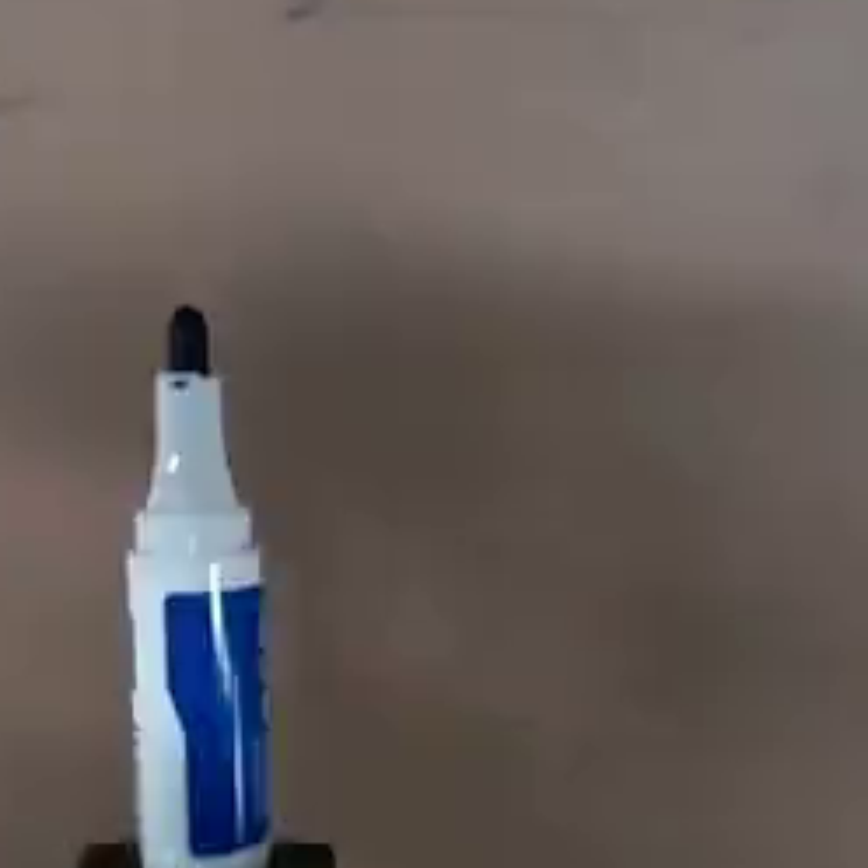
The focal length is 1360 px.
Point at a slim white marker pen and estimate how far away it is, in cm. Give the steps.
Location: (190, 572)
Edges: (138, 788), (267, 783)
Size in the image = √((267 − 138)² + (788 − 783)²) = 129 px
Real size ≈ 1.3 cm
Distance from the camera = focal length × real size / size in the image = 1360 × 1.3 / 129 = 13.7 cm
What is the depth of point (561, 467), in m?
0.20
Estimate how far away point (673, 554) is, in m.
0.19
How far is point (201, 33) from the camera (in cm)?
20.6
